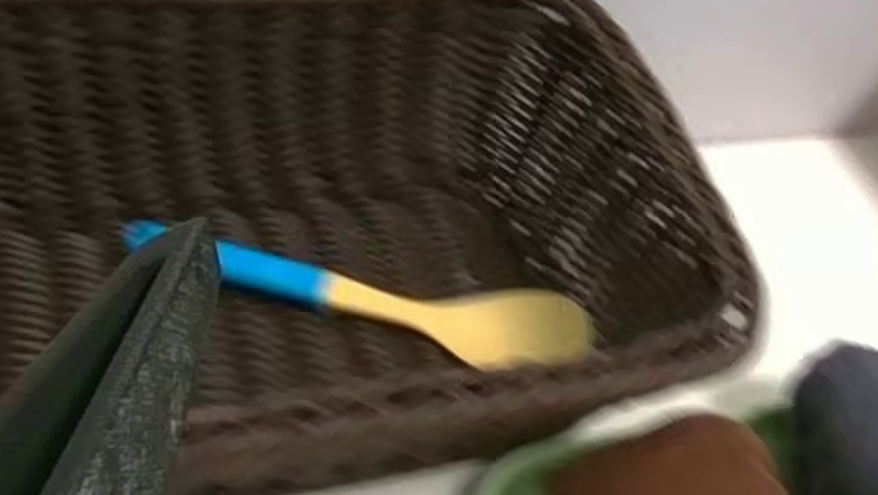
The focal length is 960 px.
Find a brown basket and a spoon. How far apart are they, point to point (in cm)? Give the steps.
Brown basket: pixel (408, 126), depth: about 41.4 cm
Spoon: pixel (505, 330), depth: about 38.0 cm
Difference across the image: about 9.6 cm
Depth difference = 41.4 - 38.0 = 3.4 cm
Straight-line distance = sqrt(difference across the image^2 + depth difference^2) = sqrt(9.6^2 + 3.4^2) = 10.2 cm
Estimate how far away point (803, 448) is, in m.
0.354
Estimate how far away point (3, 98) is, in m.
0.346
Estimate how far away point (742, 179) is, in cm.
49.5
